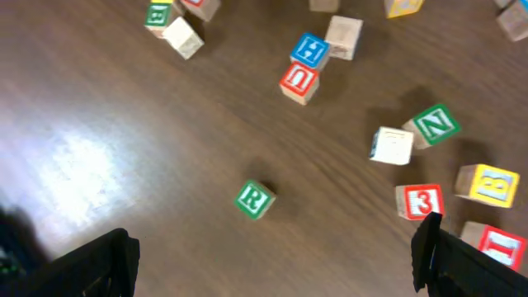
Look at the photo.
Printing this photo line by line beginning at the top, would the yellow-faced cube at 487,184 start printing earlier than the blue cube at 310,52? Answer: No.
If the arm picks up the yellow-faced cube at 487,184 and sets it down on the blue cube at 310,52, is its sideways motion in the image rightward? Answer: No.
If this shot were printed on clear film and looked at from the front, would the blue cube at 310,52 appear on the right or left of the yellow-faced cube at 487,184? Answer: Left.
